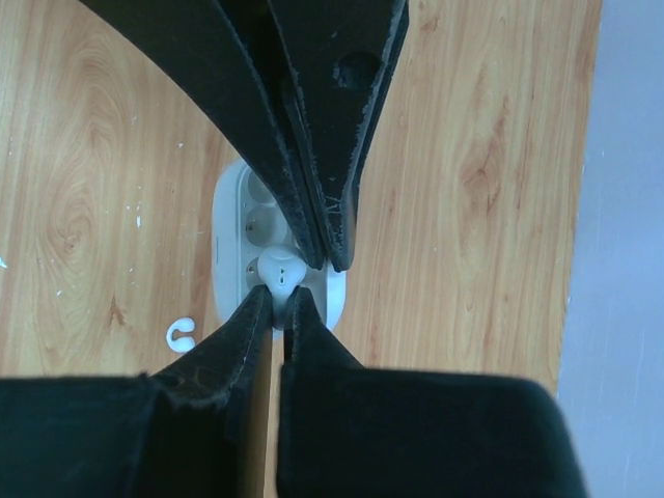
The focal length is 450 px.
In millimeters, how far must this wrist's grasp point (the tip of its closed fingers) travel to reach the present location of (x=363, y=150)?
68

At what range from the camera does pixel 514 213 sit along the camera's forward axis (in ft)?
1.693

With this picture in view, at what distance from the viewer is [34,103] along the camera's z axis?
304 millimetres

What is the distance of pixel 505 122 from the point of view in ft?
1.655

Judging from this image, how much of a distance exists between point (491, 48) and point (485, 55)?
0.012 m

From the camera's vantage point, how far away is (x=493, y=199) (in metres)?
0.502

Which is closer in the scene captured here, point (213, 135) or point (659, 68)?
point (213, 135)

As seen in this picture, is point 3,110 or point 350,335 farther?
point 350,335

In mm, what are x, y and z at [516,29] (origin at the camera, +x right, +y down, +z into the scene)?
(202, -242, 505)

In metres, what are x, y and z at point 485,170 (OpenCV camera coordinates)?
(0.163, -0.084, 0.494)

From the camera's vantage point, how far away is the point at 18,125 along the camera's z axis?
30.0 cm

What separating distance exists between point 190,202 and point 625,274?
46.1cm

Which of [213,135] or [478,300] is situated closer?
[213,135]

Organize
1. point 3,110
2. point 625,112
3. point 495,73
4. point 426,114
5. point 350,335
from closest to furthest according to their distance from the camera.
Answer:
point 3,110
point 350,335
point 426,114
point 495,73
point 625,112

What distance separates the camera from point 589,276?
1.776 feet

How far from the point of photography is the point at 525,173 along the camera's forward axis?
52.1cm

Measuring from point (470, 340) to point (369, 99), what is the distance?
455mm

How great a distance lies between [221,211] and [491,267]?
1.347ft

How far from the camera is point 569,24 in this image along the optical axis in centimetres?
54.0

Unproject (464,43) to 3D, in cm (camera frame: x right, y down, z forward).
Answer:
(13.7, -21.5, 47.5)

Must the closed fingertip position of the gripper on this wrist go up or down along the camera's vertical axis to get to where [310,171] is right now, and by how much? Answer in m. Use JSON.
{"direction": "up", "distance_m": 0.035}

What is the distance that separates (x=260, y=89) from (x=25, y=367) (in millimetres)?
334

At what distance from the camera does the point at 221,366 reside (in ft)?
0.265

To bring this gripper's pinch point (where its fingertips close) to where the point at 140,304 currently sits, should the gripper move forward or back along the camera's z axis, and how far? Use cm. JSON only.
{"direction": "forward", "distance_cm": 19.5}

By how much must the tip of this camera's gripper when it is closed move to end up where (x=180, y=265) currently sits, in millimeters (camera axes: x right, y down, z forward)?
(-105, -4, 207)

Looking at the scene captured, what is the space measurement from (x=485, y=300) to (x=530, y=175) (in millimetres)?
152

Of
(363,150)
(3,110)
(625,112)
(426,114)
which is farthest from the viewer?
(625,112)
